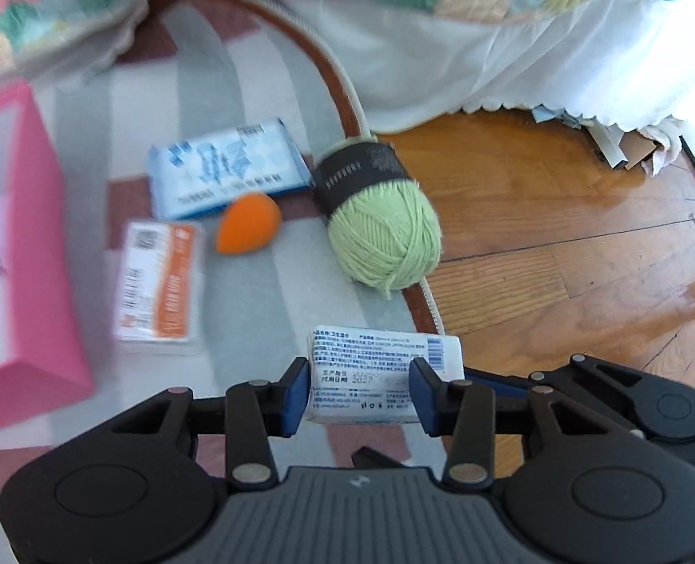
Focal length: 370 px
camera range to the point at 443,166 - 39.1 centimetres
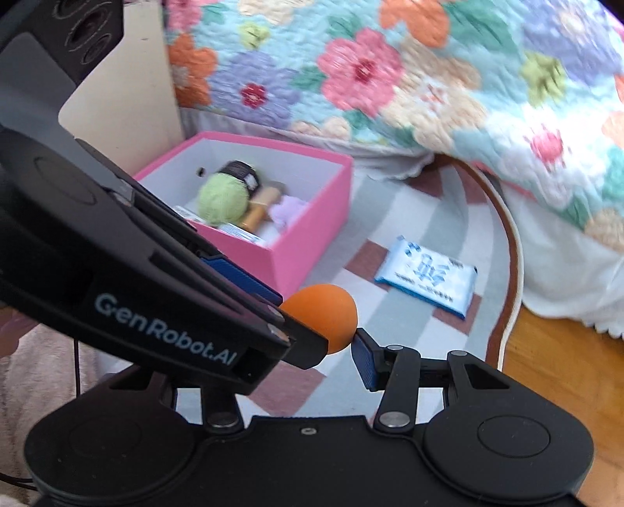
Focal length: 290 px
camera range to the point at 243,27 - 34.7 centimetres
